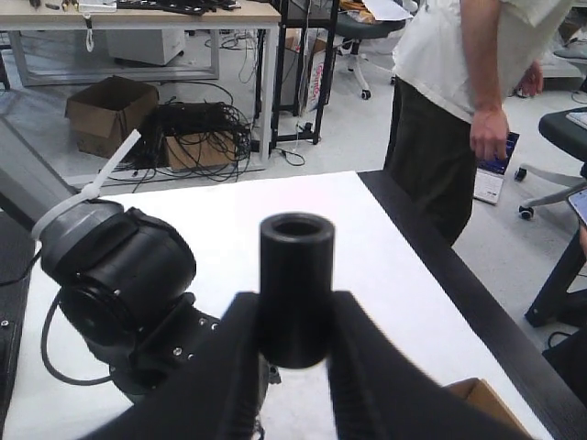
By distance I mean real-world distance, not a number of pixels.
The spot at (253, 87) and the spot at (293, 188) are 2217 millimetres apart.
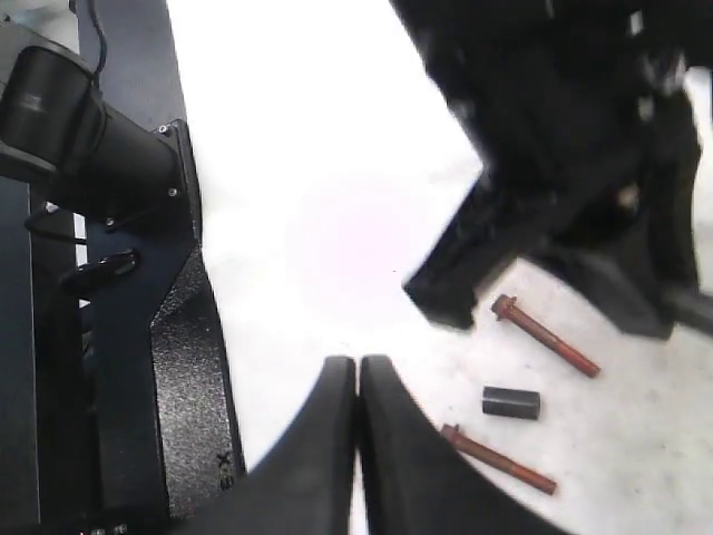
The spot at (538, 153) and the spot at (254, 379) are 319 millimetres apart.
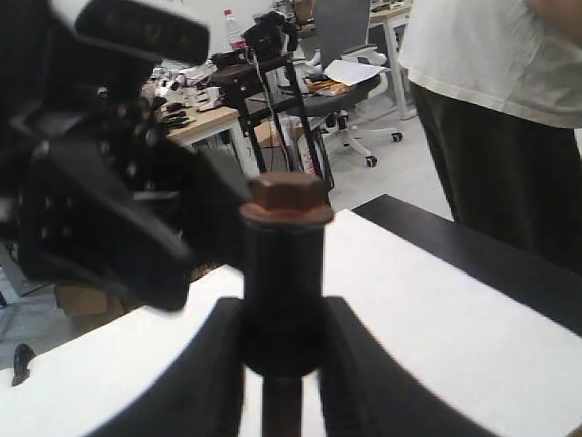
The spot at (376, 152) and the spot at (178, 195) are 2856 millimetres apart.
